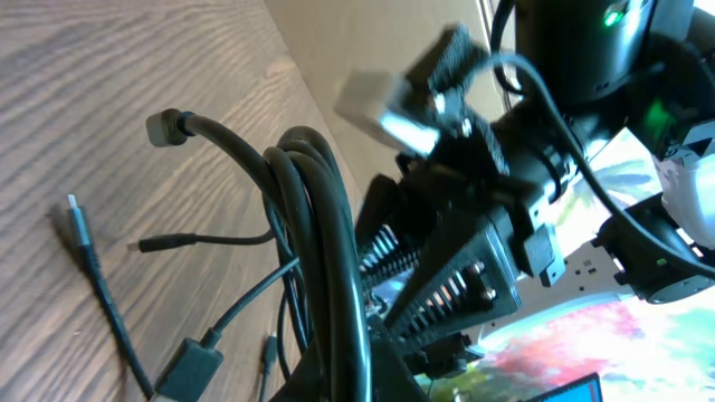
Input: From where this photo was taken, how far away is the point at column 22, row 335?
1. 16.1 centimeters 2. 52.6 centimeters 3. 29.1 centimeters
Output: 1.
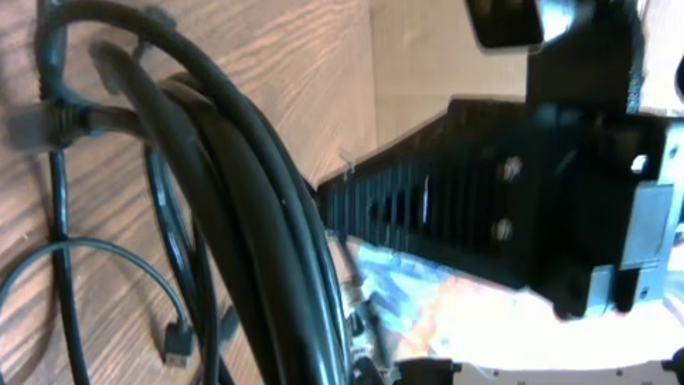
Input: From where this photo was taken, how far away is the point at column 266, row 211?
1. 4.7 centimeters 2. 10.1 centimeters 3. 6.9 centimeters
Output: 3.
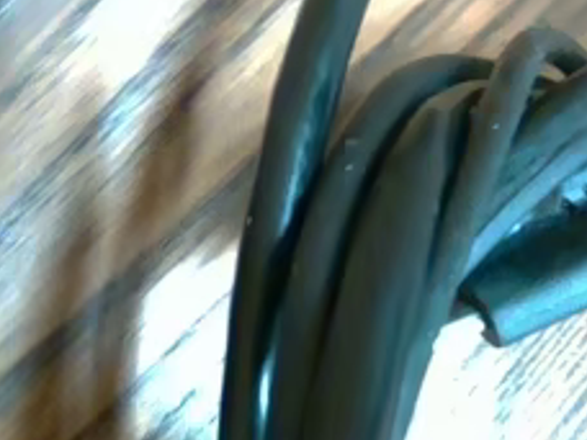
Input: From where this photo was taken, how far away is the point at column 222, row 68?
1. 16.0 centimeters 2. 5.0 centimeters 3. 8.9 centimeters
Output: 3.
